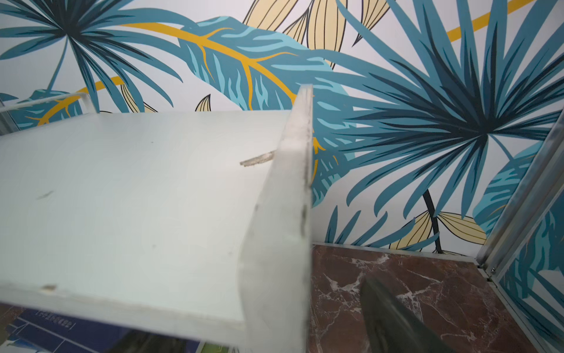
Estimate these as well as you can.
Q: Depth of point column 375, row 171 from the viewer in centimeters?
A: Approx. 42.5 cm.
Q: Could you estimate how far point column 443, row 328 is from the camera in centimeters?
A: Approx. 34.3 cm.
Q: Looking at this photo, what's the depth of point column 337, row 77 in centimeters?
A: Approx. 36.0 cm.
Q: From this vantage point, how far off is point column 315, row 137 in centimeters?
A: Approx. 41.6 cm.
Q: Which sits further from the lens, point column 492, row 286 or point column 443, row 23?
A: Point column 492, row 286.
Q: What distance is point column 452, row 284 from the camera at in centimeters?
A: Approx. 40.3 cm.
